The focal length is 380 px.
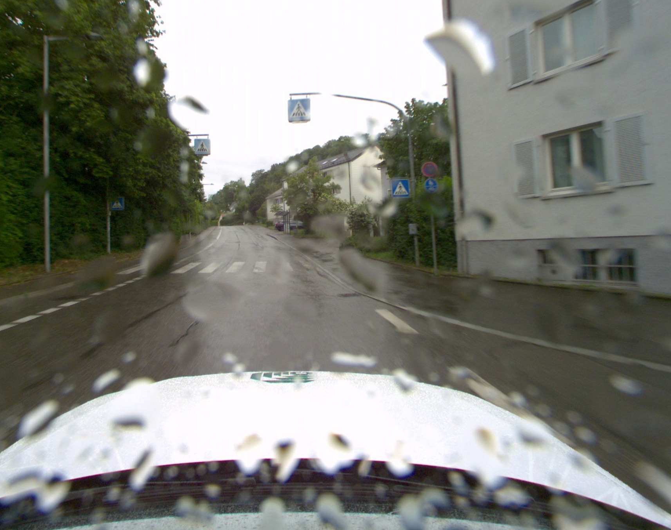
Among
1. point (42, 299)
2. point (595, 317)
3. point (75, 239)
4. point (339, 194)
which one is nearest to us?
point (595, 317)

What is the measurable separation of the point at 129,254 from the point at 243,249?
25.1ft

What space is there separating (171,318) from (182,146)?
41.4ft

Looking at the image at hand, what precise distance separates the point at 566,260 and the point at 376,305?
4.96m

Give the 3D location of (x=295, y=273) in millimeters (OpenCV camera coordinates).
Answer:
(-1430, 248, 12780)

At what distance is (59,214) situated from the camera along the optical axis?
12546mm

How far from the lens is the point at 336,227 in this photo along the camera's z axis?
1693 inches

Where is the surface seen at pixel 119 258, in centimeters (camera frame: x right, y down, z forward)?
(-1026, -23, 1672)

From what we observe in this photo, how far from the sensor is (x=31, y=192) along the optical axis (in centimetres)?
1124

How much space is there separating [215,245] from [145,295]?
20617mm

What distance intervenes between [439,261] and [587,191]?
163 inches

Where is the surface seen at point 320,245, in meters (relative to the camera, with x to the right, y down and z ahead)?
(-1.19, -1.37, 26.39)

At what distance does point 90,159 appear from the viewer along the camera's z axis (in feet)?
46.0

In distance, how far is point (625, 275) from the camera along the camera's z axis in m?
8.90

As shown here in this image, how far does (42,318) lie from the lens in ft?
20.6

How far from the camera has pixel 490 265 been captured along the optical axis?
35.7ft

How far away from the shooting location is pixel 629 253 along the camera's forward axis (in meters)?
8.92

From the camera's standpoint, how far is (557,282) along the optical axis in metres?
9.57

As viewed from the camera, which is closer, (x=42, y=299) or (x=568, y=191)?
(x=42, y=299)

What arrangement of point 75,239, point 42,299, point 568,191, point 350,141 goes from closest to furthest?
point 42,299 < point 568,191 < point 350,141 < point 75,239

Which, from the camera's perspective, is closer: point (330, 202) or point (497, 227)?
point (497, 227)

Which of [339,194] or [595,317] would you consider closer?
[595,317]

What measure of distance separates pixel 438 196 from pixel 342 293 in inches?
188
